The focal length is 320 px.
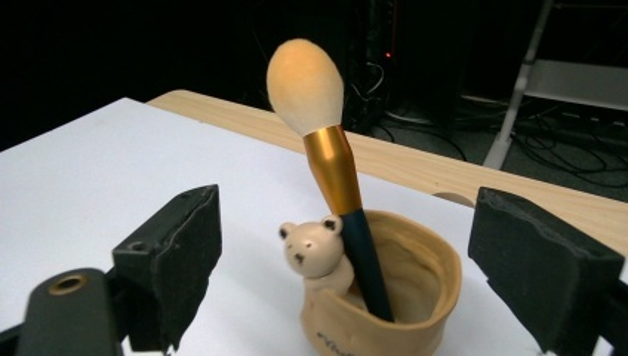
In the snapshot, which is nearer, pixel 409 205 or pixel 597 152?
pixel 409 205

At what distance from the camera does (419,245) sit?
182mm

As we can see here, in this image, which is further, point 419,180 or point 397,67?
point 397,67

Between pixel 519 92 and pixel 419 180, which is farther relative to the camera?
pixel 519 92

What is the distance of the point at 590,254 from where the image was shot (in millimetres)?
61

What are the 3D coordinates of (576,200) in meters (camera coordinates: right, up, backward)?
(0.255, -0.023, -0.309)

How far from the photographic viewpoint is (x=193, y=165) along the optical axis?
0.375 meters

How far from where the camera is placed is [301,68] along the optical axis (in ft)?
0.504

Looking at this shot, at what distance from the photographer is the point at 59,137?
461mm

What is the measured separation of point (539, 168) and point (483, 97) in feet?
1.594

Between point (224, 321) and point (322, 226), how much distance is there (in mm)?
128

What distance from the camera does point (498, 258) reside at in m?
0.085

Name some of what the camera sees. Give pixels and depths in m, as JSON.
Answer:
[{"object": "makeup brush", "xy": [333, 171], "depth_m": 0.164}]

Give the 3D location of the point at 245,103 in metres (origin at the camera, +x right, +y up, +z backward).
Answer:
(-0.303, 0.330, -1.427)

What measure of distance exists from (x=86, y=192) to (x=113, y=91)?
0.632 m

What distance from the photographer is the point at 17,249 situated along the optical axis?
0.294m

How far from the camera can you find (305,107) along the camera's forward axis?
0.158m

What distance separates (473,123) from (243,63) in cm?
115.1
